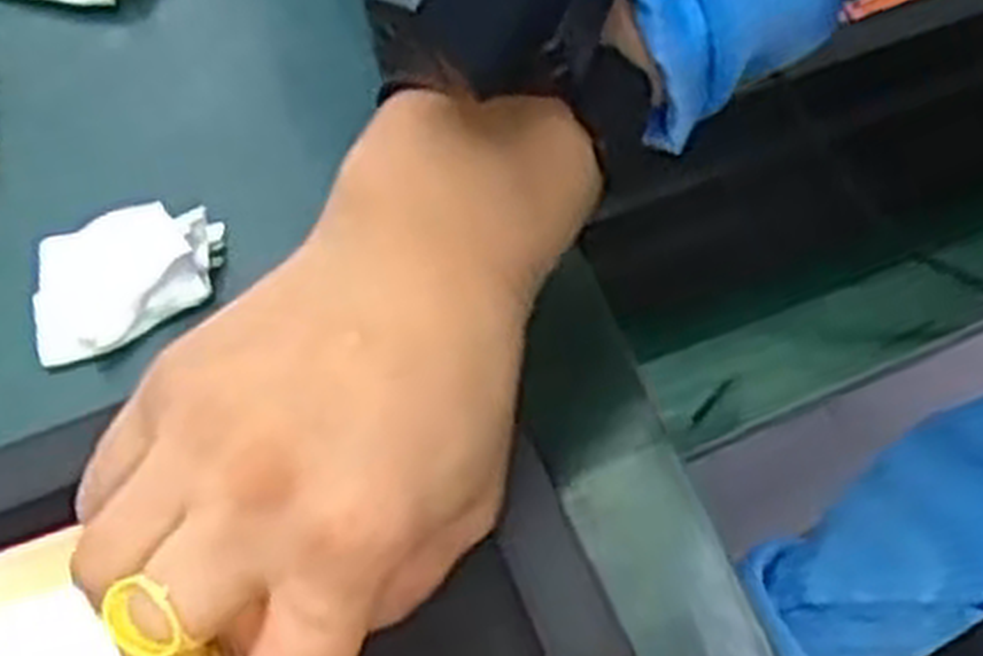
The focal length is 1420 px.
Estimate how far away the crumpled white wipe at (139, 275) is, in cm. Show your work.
Opposite edges: (32, 315), (224, 235)
Actual size ≈ 6.6 cm
Size in the image = √((224 − 32)² + (315 − 235)²) = 208 px
Distance = focal length × actual size ÷ size in the image = 1420 × 6.6 ÷ 208 = 45.1 cm
